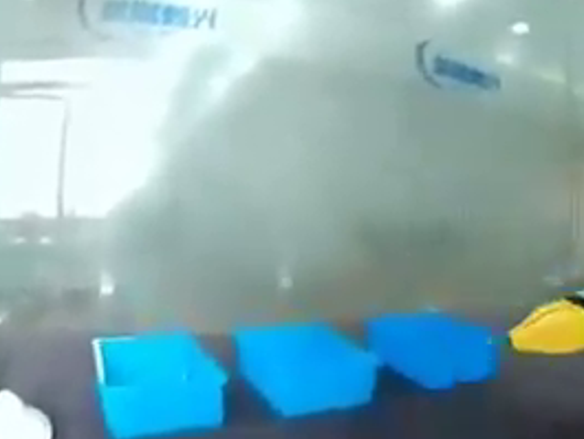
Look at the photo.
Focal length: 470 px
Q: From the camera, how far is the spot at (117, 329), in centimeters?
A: 71.1 cm
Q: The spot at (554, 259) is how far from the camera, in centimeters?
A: 109.0 cm
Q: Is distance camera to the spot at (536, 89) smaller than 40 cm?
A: No
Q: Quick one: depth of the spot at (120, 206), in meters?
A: 0.707 m
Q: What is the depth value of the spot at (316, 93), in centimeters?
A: 82.1 cm
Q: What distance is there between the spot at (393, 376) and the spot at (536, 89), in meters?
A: 0.872 m
